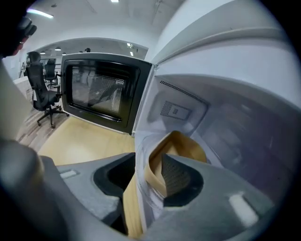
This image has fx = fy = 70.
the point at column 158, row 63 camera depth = 14.0 cm
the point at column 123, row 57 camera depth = 14.4 cm
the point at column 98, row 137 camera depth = 21.6 cm
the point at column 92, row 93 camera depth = 19.6 cm
